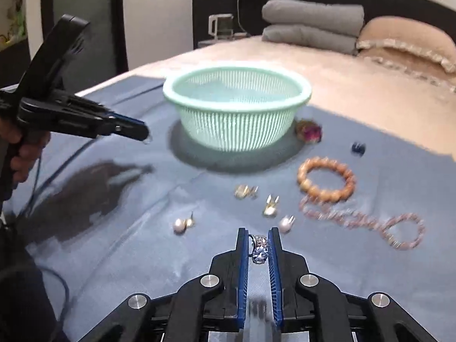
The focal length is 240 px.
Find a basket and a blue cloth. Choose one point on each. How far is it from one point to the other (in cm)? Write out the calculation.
Basket: at (231, 106), depth ~ 23.9 cm
Blue cloth: at (113, 196), depth ~ 24.1 cm
Offset across the image ~ 17.2 cm
Depth offset = 24.1 - 23.9 = 0.2 cm
Total distance = sqrt(offset across the image**2 + depth offset**2) = sqrt(17.2**2 + 0.2**2) = 17.2 cm
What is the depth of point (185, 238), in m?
0.205
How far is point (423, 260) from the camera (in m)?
0.179
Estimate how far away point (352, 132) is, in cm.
36.9
